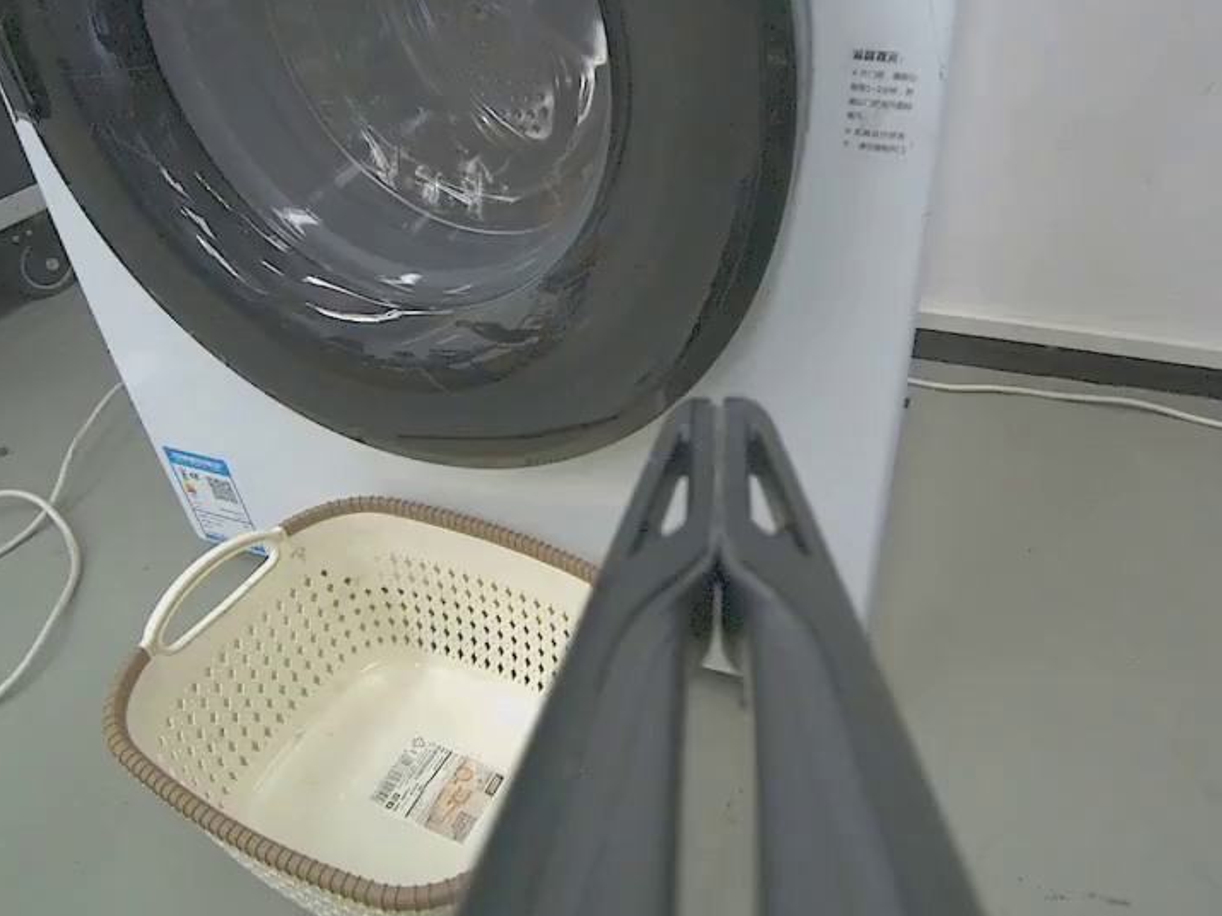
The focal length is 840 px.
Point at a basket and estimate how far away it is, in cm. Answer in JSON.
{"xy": [318, 722], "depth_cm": 64.5}
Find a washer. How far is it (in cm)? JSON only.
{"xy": [470, 38], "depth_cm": 46.3}
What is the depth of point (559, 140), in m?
0.472
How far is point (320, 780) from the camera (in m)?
0.605
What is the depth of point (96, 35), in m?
0.480
